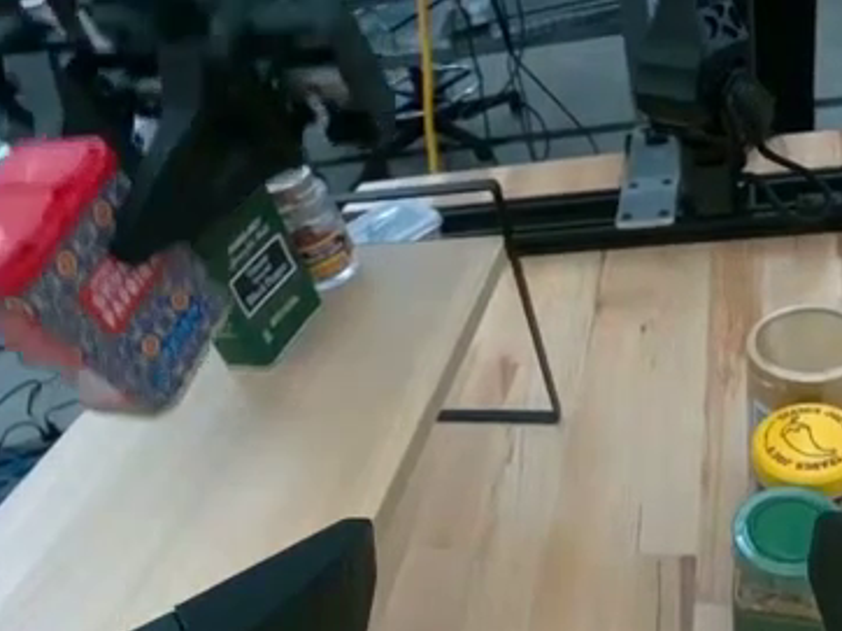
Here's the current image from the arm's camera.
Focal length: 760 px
(1) Swiping the tiny jar near (315, 220) toward the gripper: left or right, from the camera's view?
Solution: Right.
(2) Turning the picture 90 degrees clockwise into portrait, which half would hold the dark rectangular box near (266, 275), the top or bottom?
Solution: Top.
